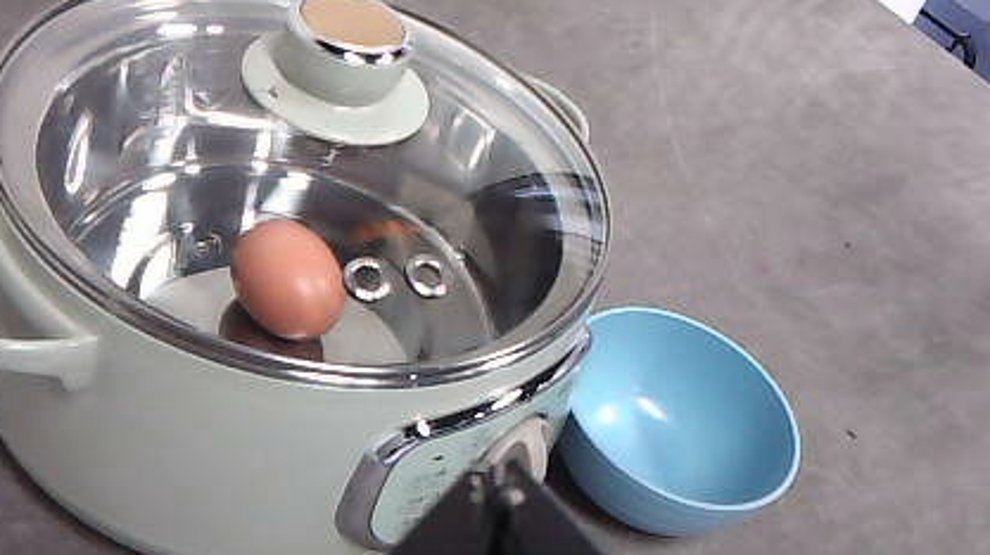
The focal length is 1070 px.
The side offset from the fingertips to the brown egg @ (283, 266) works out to 3.4 inches to the left.
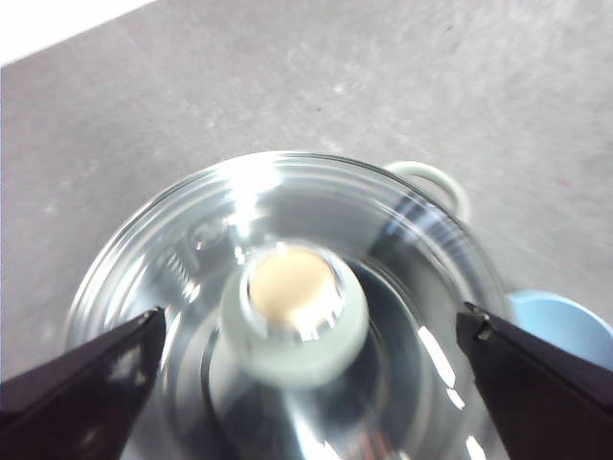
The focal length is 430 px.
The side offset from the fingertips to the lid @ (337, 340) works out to 0.4 inches to the right.
